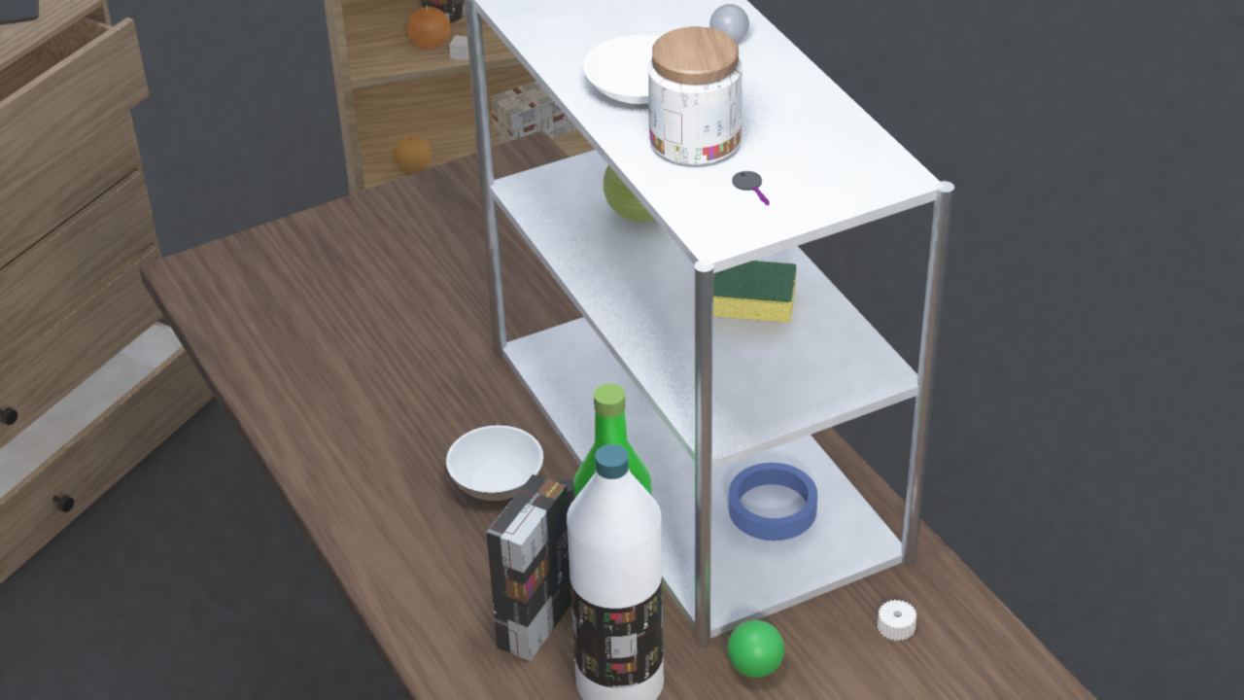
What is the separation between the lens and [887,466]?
3193 mm

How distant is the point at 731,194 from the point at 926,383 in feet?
0.99

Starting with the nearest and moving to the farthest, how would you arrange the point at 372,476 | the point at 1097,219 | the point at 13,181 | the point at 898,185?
the point at 898,185 → the point at 372,476 → the point at 13,181 → the point at 1097,219

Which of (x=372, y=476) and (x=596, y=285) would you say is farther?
(x=372, y=476)

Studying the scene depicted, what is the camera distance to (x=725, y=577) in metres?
2.14

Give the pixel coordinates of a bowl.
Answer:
[494, 462]

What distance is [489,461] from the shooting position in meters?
2.29

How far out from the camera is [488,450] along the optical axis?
7.514 ft

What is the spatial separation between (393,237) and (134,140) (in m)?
0.67

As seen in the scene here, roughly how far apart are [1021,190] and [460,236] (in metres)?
1.47

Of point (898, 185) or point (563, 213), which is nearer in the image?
point (898, 185)

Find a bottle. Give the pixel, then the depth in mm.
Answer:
[616,583], 1893 mm

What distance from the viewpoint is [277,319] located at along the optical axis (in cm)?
249.8

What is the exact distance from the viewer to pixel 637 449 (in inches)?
90.10

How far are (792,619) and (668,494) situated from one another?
8.51 inches

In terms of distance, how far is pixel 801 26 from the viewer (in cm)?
418.8

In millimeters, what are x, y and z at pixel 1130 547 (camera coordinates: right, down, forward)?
(762, 296, 3047)

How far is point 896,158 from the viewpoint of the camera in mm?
1884

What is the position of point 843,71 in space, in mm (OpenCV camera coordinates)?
(441, -555, 4057)
